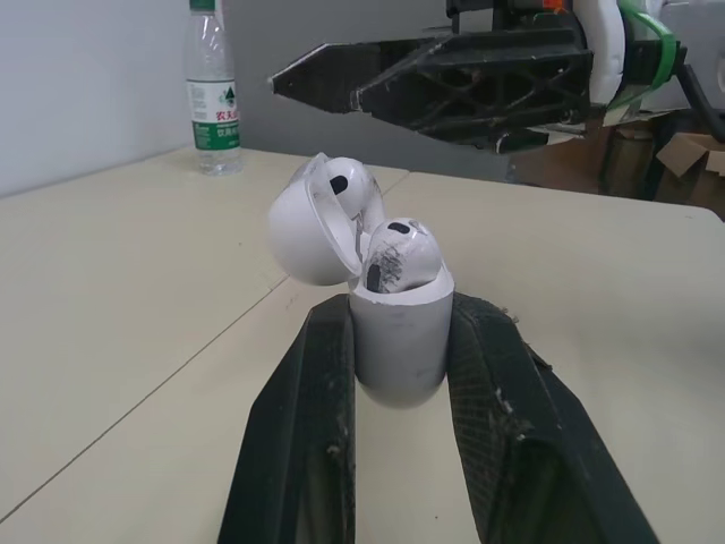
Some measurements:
Report the depth difference of pixel x=297, y=91 with respect to the earbud case at x=394, y=347. Tell me briefly. Estimated 7.4 cm.
Who's farther from the camera here, the lid at x=300, y=226 or pixel x=545, y=116? Tell me briefly. Pixel x=545, y=116, by depth.
At what distance from the camera does pixel x=537, y=100 appear? Tell me briefly. Looks like 12.3 cm.
I need to know which is nearer the camera, pixel x=122, y=455 or pixel x=662, y=26. Answer in a sentence. Pixel x=662, y=26 is nearer the lens.
From the camera, how far is pixel x=438, y=349? Tell me briefly. Approximately 8.4 cm.
How far from the camera would you say pixel x=160, y=357 is? Answer in a sentence. The camera is 28.0 cm from pixel x=160, y=357.
